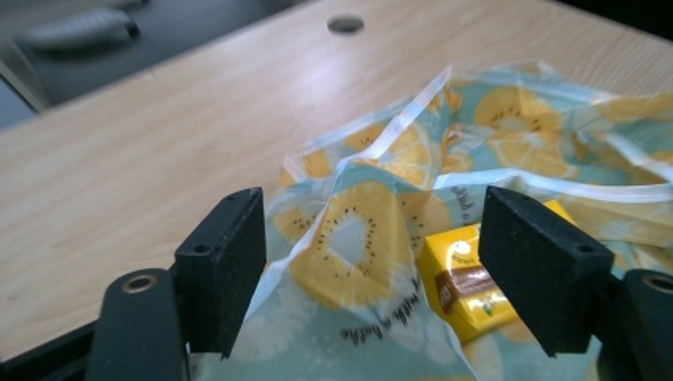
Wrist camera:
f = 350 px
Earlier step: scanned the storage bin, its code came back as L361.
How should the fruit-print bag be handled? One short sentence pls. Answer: Pinch the thin material gently and lift slowly so it doesn't snag or tear.
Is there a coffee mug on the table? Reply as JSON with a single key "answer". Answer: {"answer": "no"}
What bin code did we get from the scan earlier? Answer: L361
So how far away from us is the spot at x=557, y=286 in this picture? Answer in a sentence. Answer: The camera is 6.9 centimetres from the spot at x=557, y=286.
Say the depth of the spot at x=230, y=70. Answer in a sentence. Answer: I'd estimate 40.5 centimetres.
Is the spot at x=237, y=297 nearer to the point the photo was taken from than the spot at x=202, y=72? Answer: yes
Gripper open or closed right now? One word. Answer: Open
is the camera less than 20 centimetres away from the brown label at x=464, y=284 Answer: yes
